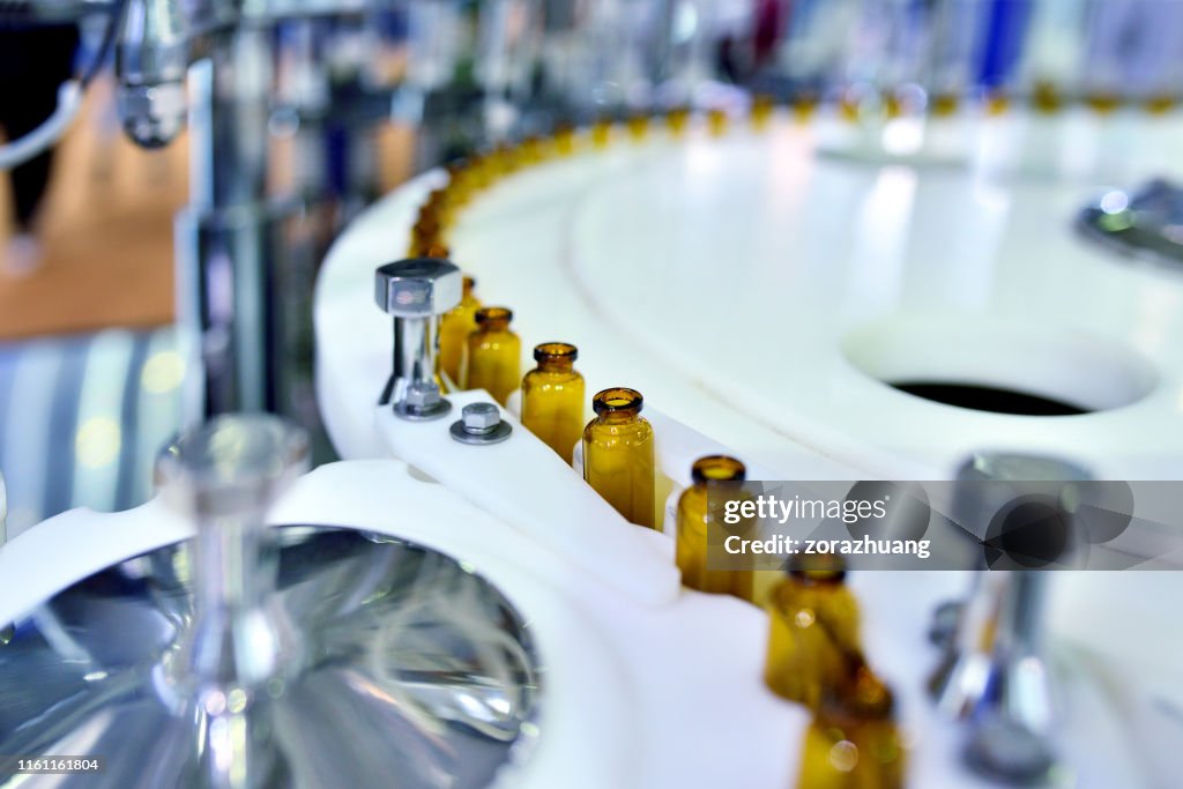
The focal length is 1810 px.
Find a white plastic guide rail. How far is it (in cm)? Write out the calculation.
Pixel: (537, 498)
Opposite edges: (379, 408), (677, 586)
Size in the image = sqrt((677 - 379)**2 + (586 - 408)**2) = 347 px
Physical size ~ 10.2 cm
Distance from the camera = focal length * physical size / size in the image = 1810 * 10.2 / 347 = 53.2 cm
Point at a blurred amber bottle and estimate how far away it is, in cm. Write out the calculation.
Pixel: (811, 631)
Opposite edges: (802, 702), (820, 555)
Size in the image = sqrt((820 - 802)**2 + (702 - 555)**2) = 148 px
Physical size ~ 3.8 cm
Distance from the camera = focal length * physical size / size in the image = 1810 * 3.8 / 148 = 46.5 cm
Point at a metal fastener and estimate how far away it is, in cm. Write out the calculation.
Pixel: (415, 330)
Opposite edges: (414, 417), (417, 258)
Size in the image = sqrt((417 - 414)**2 + (417 - 258)**2) = 159 px
Physical size ~ 5.1 cm
Distance from the camera = focal length * physical size / size in the image = 1810 * 5.1 / 159 = 58.1 cm
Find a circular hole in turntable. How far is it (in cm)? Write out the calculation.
Pixel: (1001, 364)
Opposite edges: (842, 348), (1157, 381)
Size in the image = sqrt((1157 - 842)**2 + (381 - 348)**2) = 317 px
Physical size ~ 13.3 cm
Distance from the camera = focal length * physical size / size in the image = 1810 * 13.3 / 317 = 75.9 cm
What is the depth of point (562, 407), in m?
0.594
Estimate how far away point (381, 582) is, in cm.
49.8
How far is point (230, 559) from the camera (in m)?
0.430
